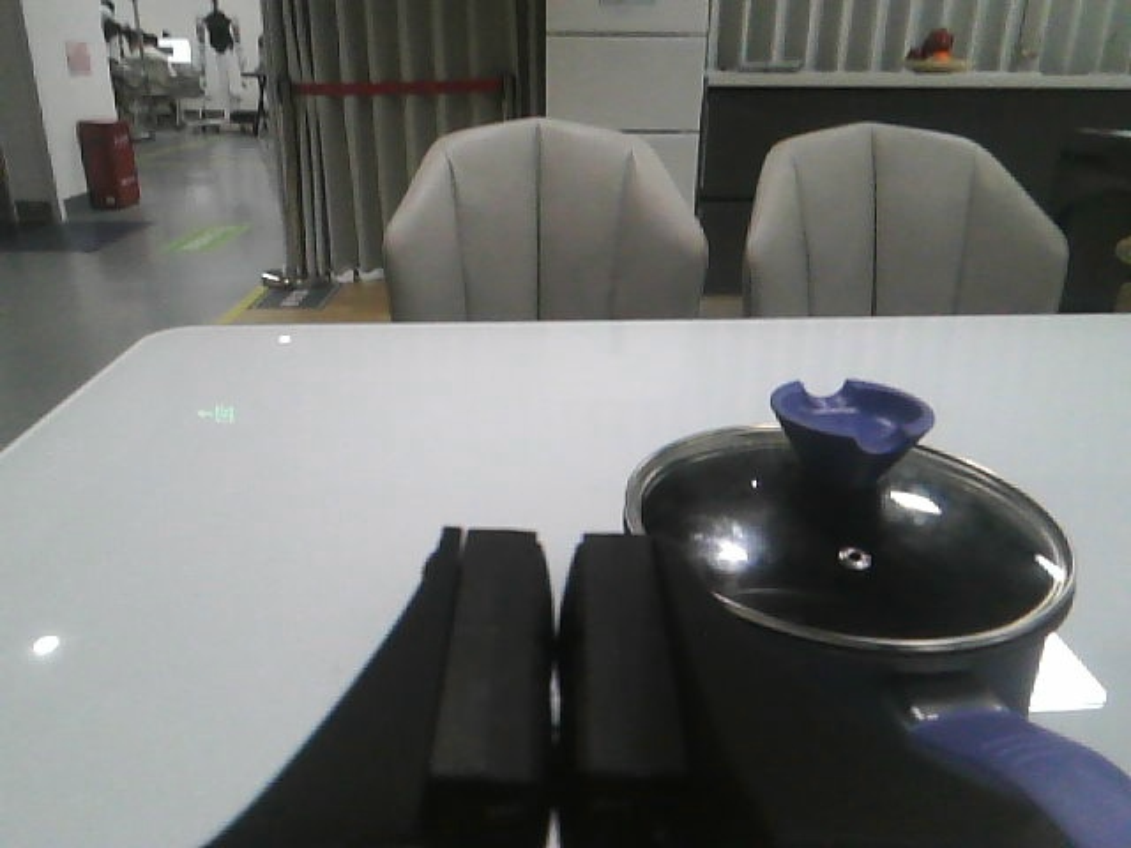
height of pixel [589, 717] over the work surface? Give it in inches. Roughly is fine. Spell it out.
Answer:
Eight inches
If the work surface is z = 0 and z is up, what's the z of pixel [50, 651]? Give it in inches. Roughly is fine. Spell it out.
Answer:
Zero inches
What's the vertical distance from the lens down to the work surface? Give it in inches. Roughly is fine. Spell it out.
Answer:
Eleven inches
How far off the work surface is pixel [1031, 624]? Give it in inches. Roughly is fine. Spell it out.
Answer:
Four inches
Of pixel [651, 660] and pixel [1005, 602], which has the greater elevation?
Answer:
Pixel [651, 660]
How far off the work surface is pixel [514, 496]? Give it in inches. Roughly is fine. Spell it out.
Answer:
Zero inches
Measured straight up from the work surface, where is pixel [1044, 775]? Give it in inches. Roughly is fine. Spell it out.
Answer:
Four inches
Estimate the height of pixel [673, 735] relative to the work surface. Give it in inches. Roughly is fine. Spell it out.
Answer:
Eight inches
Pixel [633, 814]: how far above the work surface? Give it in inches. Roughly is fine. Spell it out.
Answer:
Eight inches
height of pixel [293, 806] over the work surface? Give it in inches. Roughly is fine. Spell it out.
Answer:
Nine inches
